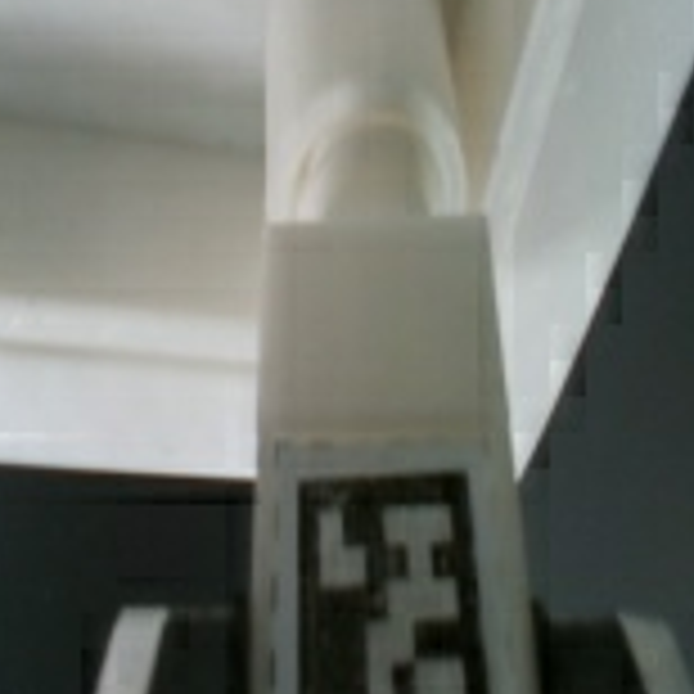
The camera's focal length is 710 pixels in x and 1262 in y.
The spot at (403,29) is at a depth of 0.114m.
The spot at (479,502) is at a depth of 0.077m.
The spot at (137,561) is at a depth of 0.217m.
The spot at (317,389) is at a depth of 0.080m.
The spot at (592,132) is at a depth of 0.112m.
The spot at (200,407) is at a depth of 0.138m.
